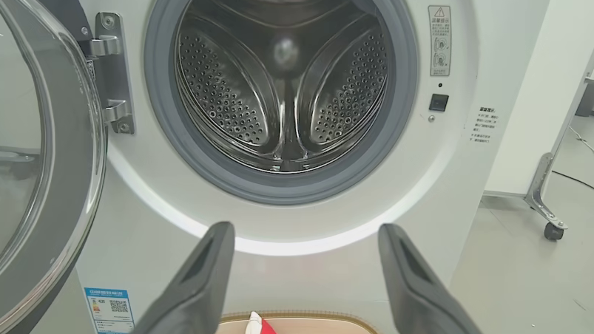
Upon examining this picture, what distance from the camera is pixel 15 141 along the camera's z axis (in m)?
0.29

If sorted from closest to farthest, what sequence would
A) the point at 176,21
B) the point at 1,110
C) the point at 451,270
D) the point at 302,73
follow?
1. the point at 1,110
2. the point at 176,21
3. the point at 451,270
4. the point at 302,73

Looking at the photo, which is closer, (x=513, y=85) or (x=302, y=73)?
(x=513, y=85)

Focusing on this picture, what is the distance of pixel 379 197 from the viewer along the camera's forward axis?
0.50m

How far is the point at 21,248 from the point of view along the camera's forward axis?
301 mm

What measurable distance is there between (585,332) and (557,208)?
2.056 ft

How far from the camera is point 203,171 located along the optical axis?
0.47 metres

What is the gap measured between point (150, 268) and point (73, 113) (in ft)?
0.96

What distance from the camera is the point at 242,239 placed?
1.702ft

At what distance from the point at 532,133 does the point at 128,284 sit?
1.16 m

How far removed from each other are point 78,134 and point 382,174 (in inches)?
13.71

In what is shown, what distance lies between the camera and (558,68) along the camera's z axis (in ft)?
3.26

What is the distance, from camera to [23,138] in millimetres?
293

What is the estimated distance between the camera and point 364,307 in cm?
56.7

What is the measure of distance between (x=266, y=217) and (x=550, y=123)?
1.02 meters

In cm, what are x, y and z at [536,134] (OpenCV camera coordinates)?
(74.5, -9.9, 109.0)

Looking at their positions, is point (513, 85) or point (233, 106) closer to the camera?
point (513, 85)

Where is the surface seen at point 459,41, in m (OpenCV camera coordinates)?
(0.187, -0.144, 0.409)

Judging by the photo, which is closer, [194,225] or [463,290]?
[194,225]

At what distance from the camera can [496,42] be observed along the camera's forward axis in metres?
0.40

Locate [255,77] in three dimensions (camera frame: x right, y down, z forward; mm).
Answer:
(-84, -180, 740)

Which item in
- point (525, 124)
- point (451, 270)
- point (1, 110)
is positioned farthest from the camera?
point (525, 124)

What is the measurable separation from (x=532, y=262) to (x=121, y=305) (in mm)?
990
